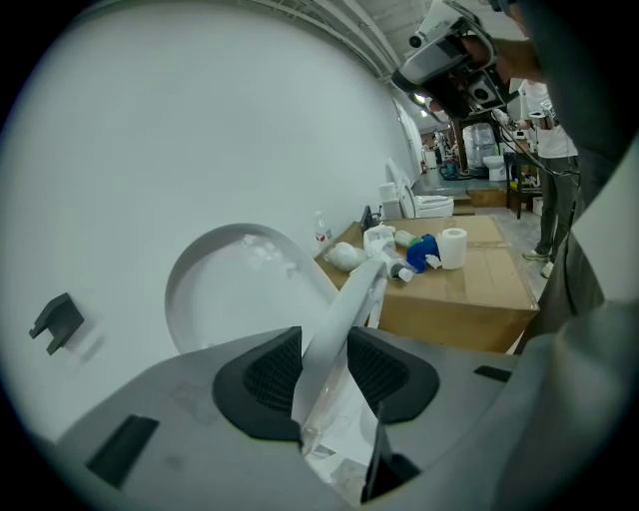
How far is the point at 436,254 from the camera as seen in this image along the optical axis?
1.360 ft

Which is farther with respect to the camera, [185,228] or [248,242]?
[185,228]

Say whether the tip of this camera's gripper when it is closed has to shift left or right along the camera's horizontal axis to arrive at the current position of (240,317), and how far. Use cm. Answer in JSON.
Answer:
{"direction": "left", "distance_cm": 17.3}

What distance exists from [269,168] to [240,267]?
0.447m

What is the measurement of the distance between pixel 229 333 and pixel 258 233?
0.711 feet

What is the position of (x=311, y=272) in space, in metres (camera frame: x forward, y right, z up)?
(0.401, -0.030, -0.051)

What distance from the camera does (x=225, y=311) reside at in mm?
251

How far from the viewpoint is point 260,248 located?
1.070ft

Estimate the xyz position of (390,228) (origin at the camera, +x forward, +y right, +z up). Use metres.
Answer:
(0.586, 0.283, 0.107)

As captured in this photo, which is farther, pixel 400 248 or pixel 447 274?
pixel 400 248

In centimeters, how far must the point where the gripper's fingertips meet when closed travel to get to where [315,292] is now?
31.2

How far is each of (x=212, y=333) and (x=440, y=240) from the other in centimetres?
60.1

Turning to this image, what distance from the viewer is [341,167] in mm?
874

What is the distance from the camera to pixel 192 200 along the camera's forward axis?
1.172 feet

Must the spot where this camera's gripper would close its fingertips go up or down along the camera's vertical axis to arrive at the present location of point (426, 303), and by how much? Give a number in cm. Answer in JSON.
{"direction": "down", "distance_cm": 7.2}

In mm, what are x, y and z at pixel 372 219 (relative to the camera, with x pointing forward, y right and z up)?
(797, 280, 193)

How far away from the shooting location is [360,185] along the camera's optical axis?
1.043m

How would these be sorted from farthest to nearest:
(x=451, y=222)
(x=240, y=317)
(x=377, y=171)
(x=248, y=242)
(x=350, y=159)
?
(x=377, y=171) > (x=350, y=159) > (x=451, y=222) > (x=248, y=242) > (x=240, y=317)

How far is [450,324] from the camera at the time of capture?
0.291 m

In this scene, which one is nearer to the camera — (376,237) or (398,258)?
(398,258)

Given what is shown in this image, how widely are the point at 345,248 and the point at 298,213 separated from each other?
0.271 metres

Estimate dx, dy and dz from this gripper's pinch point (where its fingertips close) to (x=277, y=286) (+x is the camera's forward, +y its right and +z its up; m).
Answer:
(0.231, -0.113, -0.024)

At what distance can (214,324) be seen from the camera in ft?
0.753

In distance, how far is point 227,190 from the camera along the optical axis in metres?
0.432

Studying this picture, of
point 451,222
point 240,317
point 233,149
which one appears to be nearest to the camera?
point 240,317

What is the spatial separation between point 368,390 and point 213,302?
28.5 cm

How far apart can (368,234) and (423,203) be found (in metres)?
1.357
